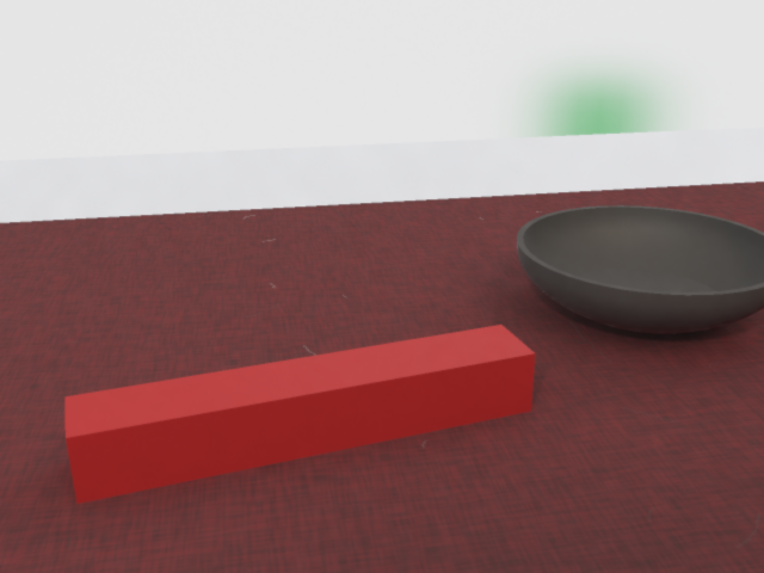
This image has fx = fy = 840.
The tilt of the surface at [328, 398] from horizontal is 89 degrees.
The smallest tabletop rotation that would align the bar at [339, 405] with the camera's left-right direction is 20 degrees.
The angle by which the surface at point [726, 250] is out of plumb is 34 degrees.
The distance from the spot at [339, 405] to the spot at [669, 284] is 8.2 inches.
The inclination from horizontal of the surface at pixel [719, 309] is 70 degrees.
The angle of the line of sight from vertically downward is 68 degrees.
